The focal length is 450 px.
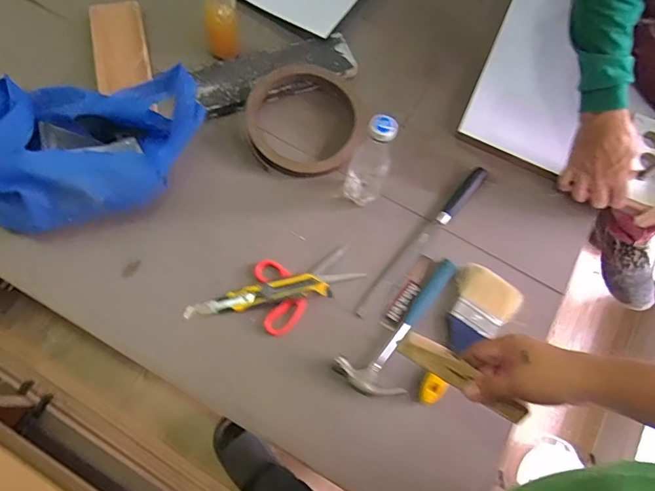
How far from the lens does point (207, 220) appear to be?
0.73m

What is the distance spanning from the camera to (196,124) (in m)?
0.66

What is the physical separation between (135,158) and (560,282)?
0.69 m

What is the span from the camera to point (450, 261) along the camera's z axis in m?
0.72

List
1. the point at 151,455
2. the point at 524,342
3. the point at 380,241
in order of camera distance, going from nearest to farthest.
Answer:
the point at 524,342
the point at 380,241
the point at 151,455

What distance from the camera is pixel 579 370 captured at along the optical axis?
44.1cm

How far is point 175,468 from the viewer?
1.13m

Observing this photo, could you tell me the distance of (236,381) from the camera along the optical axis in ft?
2.12

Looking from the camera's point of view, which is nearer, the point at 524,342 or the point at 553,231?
the point at 524,342

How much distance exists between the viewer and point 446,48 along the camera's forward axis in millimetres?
1042

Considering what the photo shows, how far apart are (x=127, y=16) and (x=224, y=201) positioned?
0.40 meters

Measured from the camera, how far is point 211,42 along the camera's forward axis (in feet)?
2.59

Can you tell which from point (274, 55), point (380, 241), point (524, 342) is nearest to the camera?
point (524, 342)

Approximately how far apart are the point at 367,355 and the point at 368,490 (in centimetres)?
17.9

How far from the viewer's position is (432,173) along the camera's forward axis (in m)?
0.82

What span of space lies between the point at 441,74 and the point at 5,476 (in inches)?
46.13

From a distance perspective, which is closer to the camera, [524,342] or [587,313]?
[524,342]

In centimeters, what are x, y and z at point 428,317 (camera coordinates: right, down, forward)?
(15.4, 11.1, 68.9)

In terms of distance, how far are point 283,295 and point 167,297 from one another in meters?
0.18

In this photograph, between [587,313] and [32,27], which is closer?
[32,27]

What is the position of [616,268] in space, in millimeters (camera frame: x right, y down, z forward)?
(770, 62, 1198)

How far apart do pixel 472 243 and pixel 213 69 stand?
0.54 meters

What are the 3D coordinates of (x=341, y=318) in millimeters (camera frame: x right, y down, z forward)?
(21, 111, 684)
